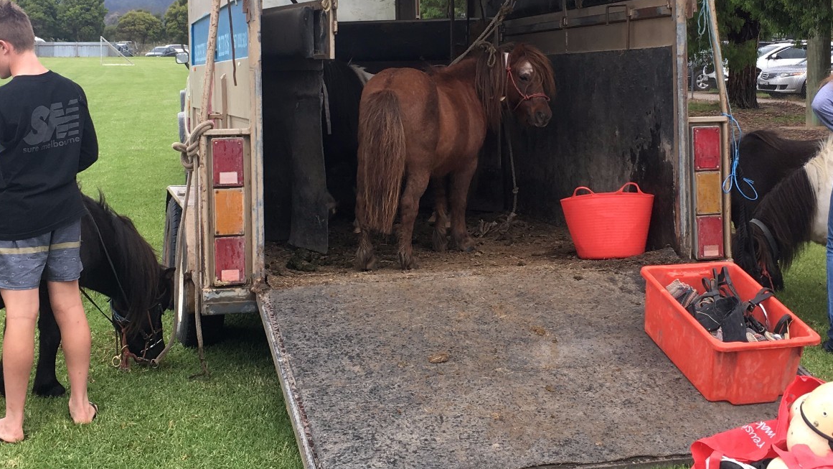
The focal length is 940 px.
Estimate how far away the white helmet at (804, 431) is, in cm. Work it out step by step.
Endpoints: (796, 398), (826, 454)
Actual span ≈ 19.4 cm
Apparent span = √((826 − 796)² + (454 − 398)²) = 64 px
Distance = focal length × actual span ÷ apparent span = 940 × 19.4 ÷ 64 = 284.9 cm
